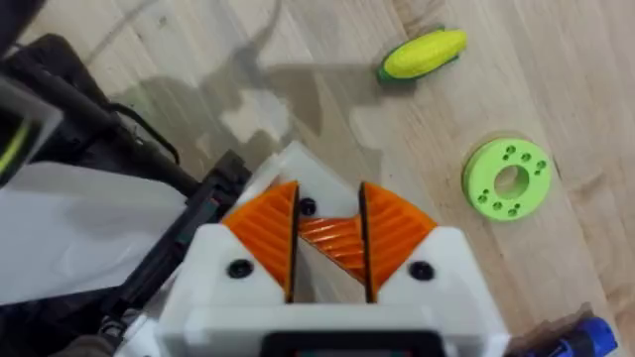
Operator: I'd like the real length of the yellow green-ended toy vegetable at (x=423, y=54), please. In cm, please. Leave out the unit.
Robot: 9.1
Operator: Give your best guess for how wide the yellow green-ended toy vegetable at (x=423, y=54) is. In cm, please. Leave out the unit.
Robot: 3.6
Operator: How far does the yellow green-ended toy vegetable at (x=423, y=54) lie from the point of view of this shot? In cm, please. Leave out the unit.
Robot: 33.1
